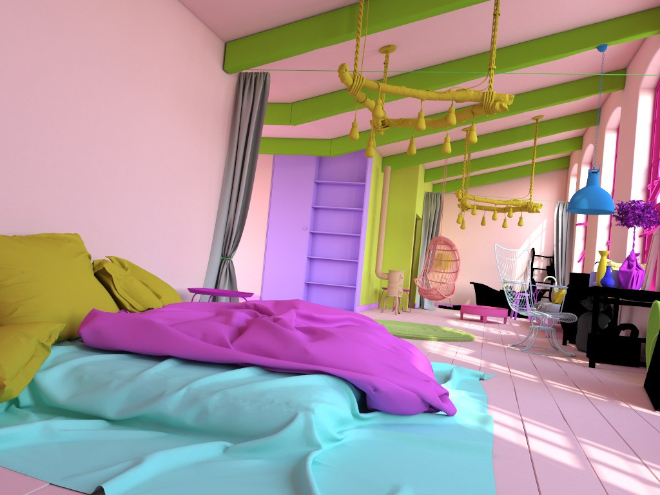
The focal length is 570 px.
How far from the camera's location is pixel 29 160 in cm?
352

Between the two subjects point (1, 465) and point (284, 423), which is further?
point (284, 423)

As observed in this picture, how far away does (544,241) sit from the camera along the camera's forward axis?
1460cm

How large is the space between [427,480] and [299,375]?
2.79 feet

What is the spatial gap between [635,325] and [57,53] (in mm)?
6134

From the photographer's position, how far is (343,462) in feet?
7.28

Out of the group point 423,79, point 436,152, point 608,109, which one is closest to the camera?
point 423,79

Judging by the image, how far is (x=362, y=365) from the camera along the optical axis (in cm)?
273

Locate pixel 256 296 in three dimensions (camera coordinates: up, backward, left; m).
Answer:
(-0.79, -10.76, 1.39)

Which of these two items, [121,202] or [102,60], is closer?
[102,60]

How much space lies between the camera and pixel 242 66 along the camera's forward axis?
5780 millimetres

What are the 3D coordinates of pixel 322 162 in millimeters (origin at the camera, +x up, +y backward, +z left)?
(1727, -10807, 140)

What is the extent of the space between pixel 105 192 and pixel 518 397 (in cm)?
328

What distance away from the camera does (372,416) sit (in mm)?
2804

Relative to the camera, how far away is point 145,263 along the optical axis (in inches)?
189

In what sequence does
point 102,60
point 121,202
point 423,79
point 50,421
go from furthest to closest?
point 423,79 → point 121,202 → point 102,60 → point 50,421

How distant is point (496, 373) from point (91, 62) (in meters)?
3.93

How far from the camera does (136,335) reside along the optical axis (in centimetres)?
279

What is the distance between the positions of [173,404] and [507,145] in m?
11.2

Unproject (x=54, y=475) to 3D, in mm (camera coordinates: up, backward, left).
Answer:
(-712, -1841, 887)

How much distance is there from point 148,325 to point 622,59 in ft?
26.2

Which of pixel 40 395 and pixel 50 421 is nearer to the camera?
pixel 50 421

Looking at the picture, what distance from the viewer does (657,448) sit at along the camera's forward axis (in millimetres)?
2857
